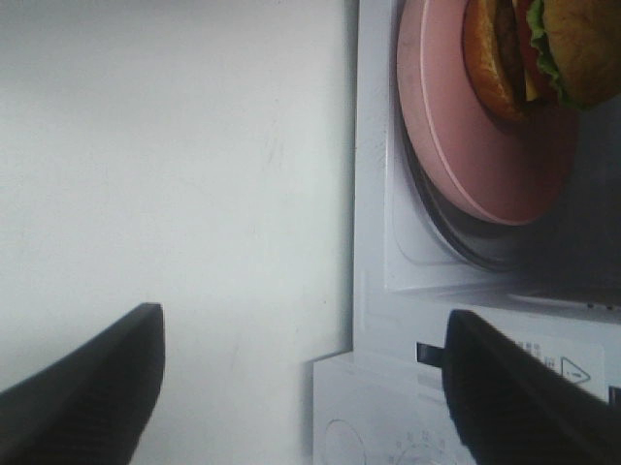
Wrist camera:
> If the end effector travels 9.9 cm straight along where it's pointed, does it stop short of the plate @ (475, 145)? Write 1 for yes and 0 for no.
1
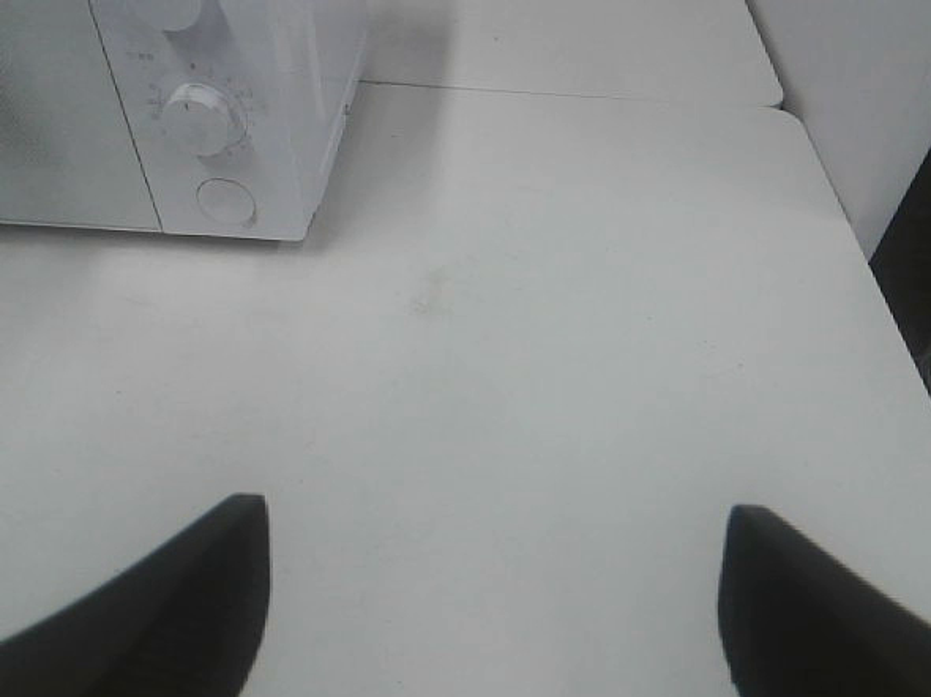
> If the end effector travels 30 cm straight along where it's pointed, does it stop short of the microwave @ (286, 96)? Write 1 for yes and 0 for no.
1
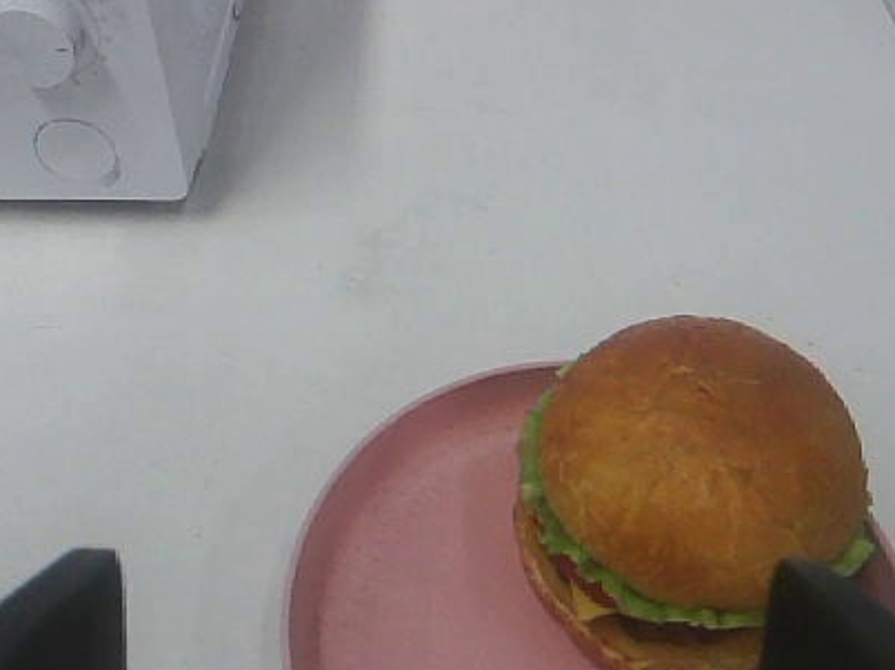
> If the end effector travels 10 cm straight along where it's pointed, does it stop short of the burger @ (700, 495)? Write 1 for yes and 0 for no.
1
